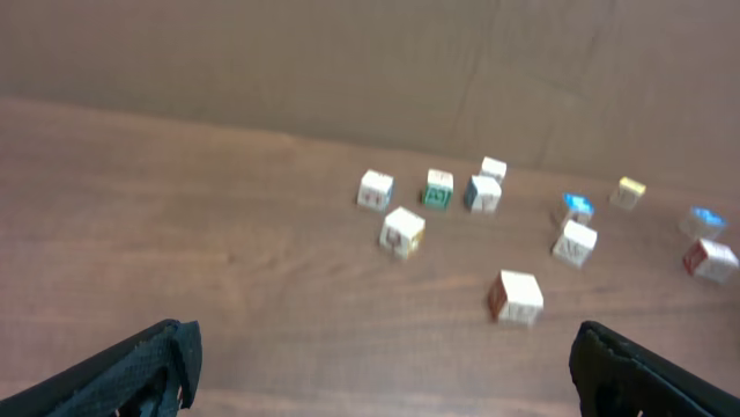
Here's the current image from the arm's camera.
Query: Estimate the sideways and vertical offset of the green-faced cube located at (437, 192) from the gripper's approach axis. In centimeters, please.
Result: Move the gripper 7.5 centimeters right and 9.9 centimeters down.
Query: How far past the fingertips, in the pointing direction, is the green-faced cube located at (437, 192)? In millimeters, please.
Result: 321 millimeters from the fingertips.
